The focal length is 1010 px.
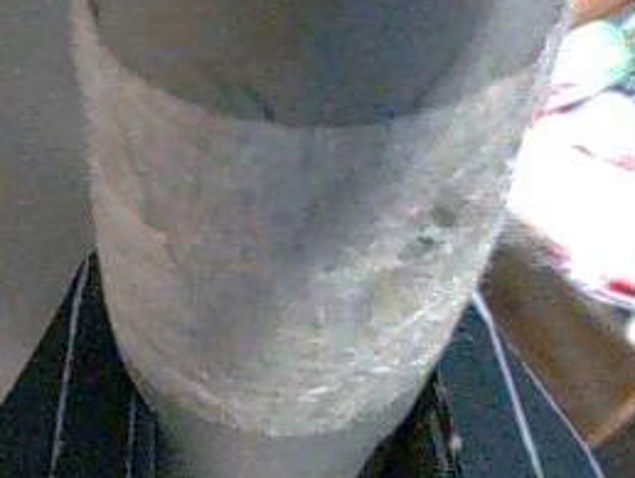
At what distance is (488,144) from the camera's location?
0.057 metres

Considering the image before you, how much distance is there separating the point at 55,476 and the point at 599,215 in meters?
0.902

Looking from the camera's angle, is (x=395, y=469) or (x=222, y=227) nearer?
(x=222, y=227)

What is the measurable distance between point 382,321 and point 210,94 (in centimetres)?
1.9

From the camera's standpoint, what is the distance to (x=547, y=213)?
918 millimetres

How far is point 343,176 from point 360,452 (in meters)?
0.030

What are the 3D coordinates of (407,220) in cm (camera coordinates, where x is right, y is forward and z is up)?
(0.5, 5.7, 0.1)

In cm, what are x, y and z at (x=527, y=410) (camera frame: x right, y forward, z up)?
(1.5, 7.7, -1.2)

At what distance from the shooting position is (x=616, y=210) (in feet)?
3.067

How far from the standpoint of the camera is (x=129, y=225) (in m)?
0.058

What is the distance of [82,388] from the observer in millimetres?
72

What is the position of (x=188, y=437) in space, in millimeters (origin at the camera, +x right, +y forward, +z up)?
(-9, 73, -14)

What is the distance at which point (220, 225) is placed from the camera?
0.181 ft

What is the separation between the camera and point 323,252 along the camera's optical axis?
0.056 metres

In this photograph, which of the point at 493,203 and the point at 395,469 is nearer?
the point at 493,203

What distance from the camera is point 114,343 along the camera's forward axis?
0.074 m

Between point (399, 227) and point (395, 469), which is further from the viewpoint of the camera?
point (395, 469)

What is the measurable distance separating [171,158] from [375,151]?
11 mm

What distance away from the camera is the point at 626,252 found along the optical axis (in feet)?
3.001

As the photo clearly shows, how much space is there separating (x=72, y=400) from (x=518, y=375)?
3.3 cm
